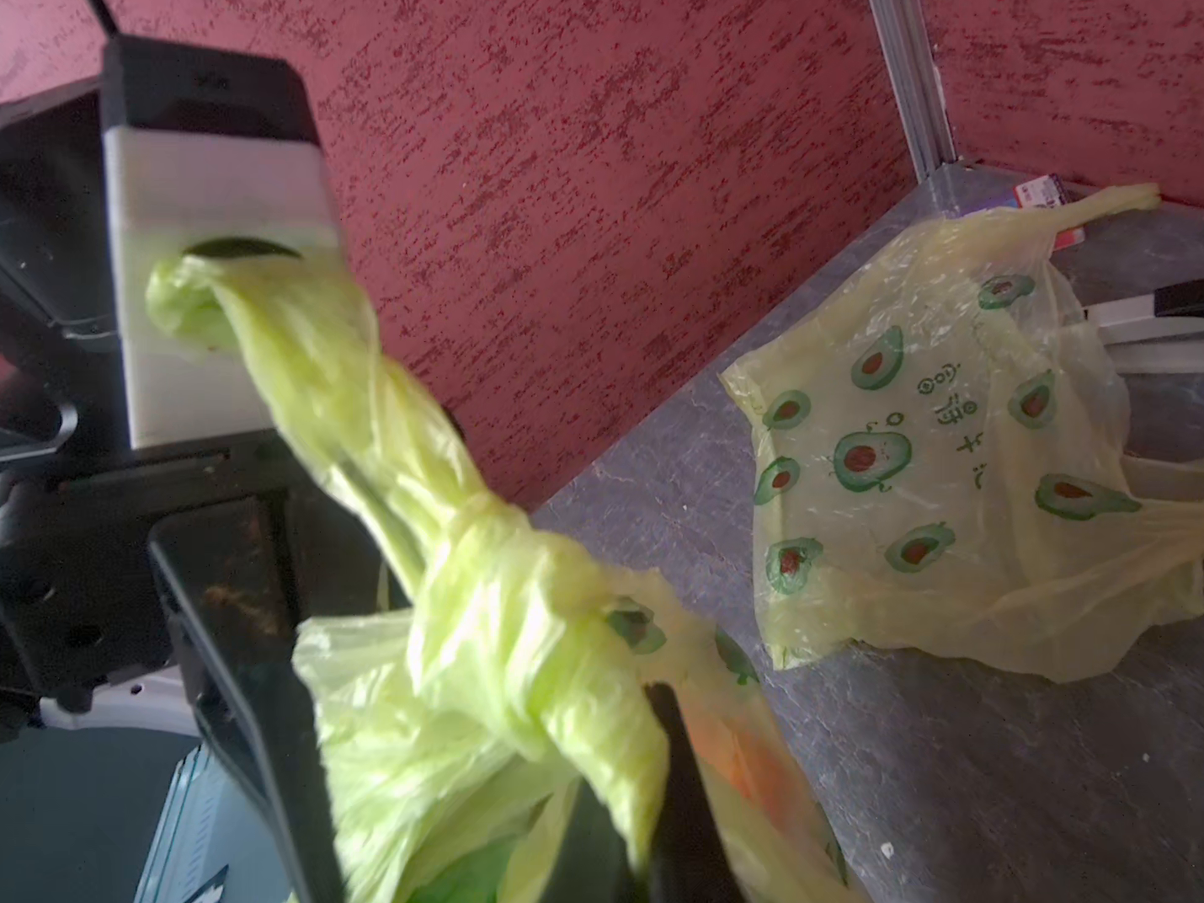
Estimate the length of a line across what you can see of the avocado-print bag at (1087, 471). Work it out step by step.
Physical span ≈ 34.0 cm
Opposite edges: (1041, 208), (1120, 657)
Span in pixels = √((1120 - 1041)² + (657 - 208)²) = 456 px
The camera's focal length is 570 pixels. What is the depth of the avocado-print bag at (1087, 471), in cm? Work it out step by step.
Depth = focal length · physical span / span in pixels = 570 · 34.0 / 456 = 42.5 cm
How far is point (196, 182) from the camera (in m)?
0.089
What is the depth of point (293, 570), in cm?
12.6
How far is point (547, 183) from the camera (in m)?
0.602
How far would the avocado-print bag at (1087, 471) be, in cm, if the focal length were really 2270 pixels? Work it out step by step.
Depth = focal length · physical span / span in pixels = 2270 · 34.0 / 456 = 169.3 cm
